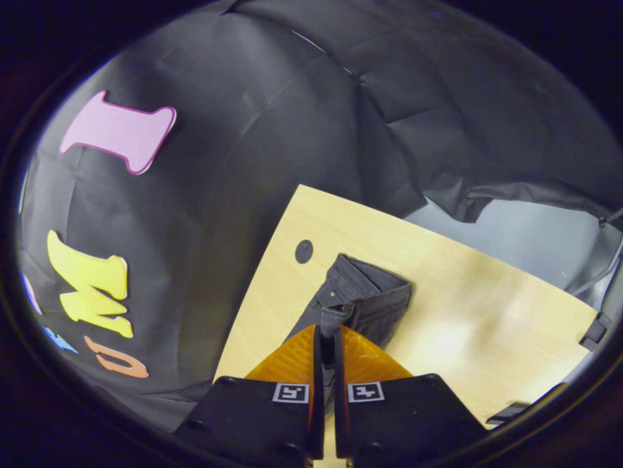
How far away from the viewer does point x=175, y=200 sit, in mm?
Roughly 385 millimetres
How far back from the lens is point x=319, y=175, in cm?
Roughly 57.7 centimetres
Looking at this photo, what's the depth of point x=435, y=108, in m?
Roughly 0.472 metres
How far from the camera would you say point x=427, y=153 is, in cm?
Roughly 69.4 centimetres
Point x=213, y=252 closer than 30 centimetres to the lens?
No
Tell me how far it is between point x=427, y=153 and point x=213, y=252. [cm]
Roughly 85.9 centimetres
